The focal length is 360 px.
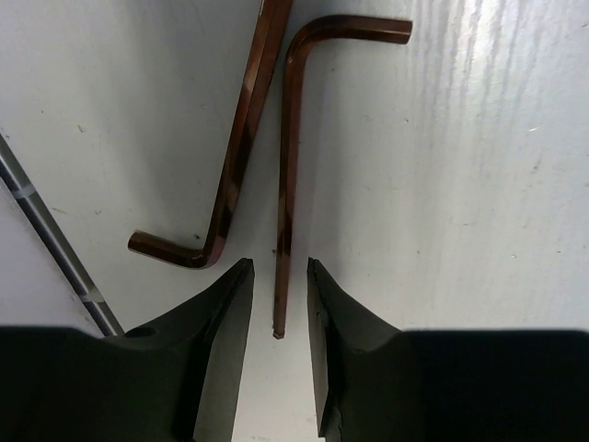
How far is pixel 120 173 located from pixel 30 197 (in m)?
0.049

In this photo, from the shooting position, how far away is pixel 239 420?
251mm

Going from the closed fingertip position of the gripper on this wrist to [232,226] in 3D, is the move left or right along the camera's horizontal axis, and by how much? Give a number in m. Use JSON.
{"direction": "left", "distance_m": 0.020}

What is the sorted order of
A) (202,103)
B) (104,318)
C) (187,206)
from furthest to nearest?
(104,318), (187,206), (202,103)

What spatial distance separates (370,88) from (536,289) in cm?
10.9

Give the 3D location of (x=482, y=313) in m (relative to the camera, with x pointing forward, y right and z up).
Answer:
(0.159, 0.084, -0.039)

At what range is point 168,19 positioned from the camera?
0.354 ft

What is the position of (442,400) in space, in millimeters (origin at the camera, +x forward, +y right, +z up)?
(30, 12, -15)

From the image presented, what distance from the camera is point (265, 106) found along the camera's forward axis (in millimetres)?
119

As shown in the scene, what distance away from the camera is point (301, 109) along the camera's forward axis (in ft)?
0.386

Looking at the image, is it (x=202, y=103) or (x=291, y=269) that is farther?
(x=291, y=269)

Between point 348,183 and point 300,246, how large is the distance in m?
0.036

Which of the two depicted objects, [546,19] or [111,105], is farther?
[111,105]

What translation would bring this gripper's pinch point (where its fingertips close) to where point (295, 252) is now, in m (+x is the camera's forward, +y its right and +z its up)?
(0.005, 0.007, 0.005)

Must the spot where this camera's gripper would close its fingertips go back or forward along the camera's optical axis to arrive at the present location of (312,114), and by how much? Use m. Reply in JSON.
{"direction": "back", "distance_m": 0.031}

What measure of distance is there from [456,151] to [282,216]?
6.7 centimetres

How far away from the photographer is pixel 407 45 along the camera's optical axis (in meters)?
0.103

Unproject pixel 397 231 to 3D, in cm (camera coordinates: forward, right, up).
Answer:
(14.0, 4.0, -0.2)

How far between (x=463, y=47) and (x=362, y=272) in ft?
0.297

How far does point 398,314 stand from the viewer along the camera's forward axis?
0.167 metres

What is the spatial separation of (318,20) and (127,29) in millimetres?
60

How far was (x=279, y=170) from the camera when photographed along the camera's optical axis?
132 millimetres

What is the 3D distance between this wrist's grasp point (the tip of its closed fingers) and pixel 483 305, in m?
0.091

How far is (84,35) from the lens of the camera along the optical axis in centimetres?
11.4

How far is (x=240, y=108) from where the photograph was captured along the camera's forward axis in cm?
11.8

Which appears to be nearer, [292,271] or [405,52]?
[405,52]

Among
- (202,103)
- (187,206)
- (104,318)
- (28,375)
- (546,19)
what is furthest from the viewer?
(104,318)
